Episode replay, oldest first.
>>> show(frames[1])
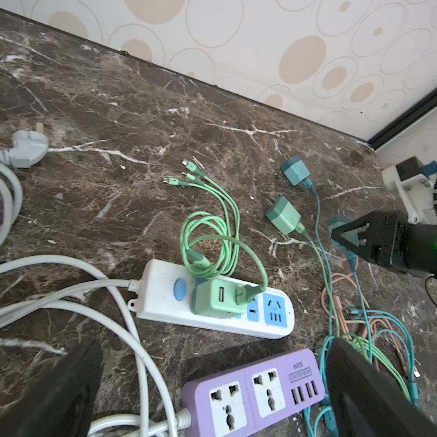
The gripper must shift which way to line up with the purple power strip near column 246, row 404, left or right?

Hmm, right.

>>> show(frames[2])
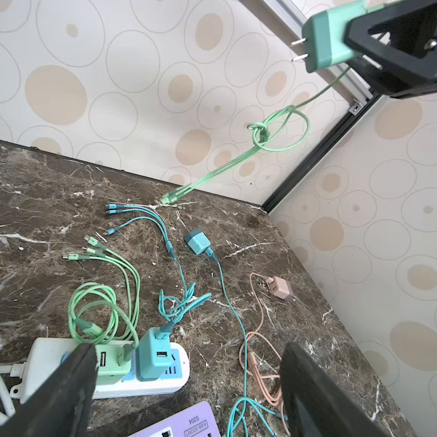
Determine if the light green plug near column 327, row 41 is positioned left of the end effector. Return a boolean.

False

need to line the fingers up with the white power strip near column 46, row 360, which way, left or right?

Left.

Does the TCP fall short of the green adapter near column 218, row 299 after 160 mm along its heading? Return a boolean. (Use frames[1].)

False

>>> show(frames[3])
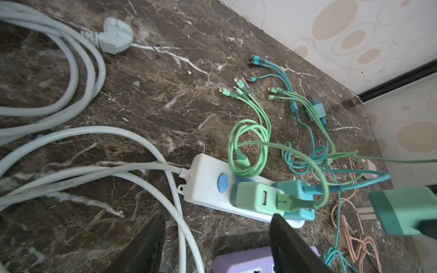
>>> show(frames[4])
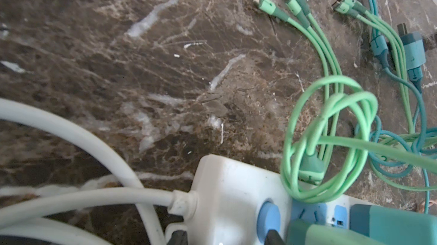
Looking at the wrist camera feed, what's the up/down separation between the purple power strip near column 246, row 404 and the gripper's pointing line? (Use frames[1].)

180 mm down.

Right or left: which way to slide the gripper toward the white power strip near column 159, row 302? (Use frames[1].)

I'm going with left.

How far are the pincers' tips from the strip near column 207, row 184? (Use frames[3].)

79 mm away.

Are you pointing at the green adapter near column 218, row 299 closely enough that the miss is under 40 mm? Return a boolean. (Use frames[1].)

False

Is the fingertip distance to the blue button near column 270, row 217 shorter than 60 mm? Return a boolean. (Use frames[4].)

True

